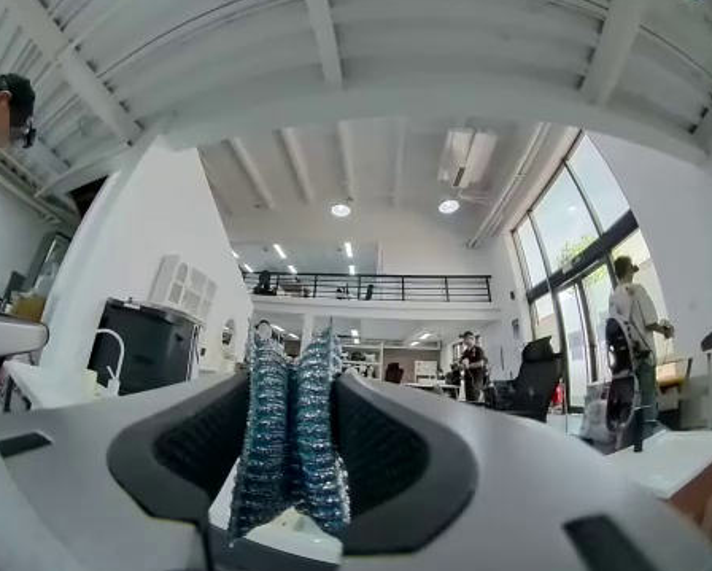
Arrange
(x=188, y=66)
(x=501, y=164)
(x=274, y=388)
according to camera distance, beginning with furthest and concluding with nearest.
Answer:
(x=501, y=164) → (x=188, y=66) → (x=274, y=388)

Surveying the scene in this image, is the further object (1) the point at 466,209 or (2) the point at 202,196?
(1) the point at 466,209

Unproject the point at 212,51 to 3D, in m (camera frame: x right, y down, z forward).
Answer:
(-0.839, -1.505, 0.930)

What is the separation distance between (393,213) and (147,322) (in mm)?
6312

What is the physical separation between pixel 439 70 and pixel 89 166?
3.146m

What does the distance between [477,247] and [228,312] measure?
6366 mm

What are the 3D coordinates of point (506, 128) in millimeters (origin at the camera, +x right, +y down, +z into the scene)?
(3063, -2904, 3890)

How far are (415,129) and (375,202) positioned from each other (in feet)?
7.952

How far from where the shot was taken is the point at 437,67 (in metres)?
1.142

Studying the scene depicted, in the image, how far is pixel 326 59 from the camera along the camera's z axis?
102.5 centimetres

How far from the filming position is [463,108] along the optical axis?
125.4 centimetres

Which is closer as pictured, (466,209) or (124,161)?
(124,161)

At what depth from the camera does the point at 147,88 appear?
1013 millimetres

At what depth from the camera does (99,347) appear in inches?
35.82

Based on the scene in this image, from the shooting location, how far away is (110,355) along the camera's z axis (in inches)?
36.25

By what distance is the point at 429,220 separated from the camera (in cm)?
653.2

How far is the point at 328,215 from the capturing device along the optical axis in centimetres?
644.5

